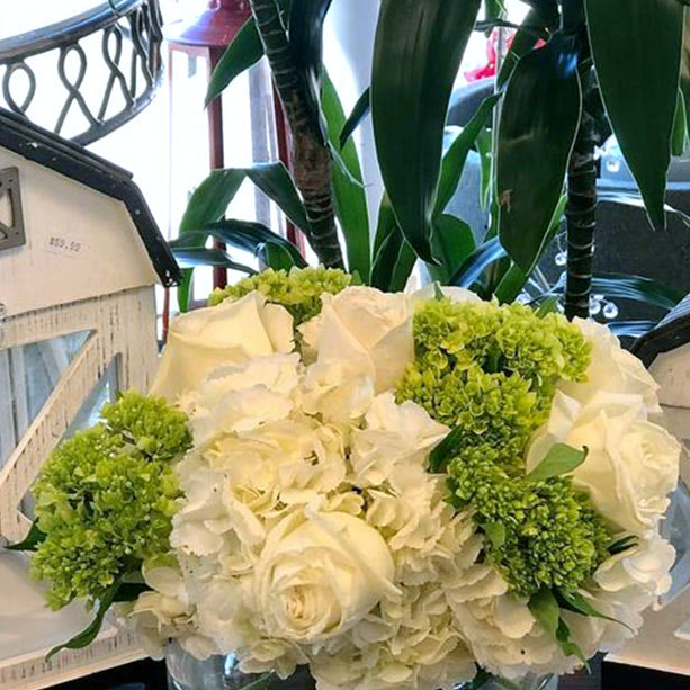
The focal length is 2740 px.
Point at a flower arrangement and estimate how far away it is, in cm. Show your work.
Position in the image: (369, 492)
Endpoints: (39, 496), (672, 486)
Size in pixels = √((672 - 39)² + (496 - 486)²) = 633 px
Physical size ≈ 30.4 cm
Distance from the camera = focal length · physical size / size in pixels = 2740 · 30.4 / 633 = 131.6 cm
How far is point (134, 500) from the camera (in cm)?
133.7
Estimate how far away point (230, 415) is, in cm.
131.5
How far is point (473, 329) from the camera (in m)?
1.337
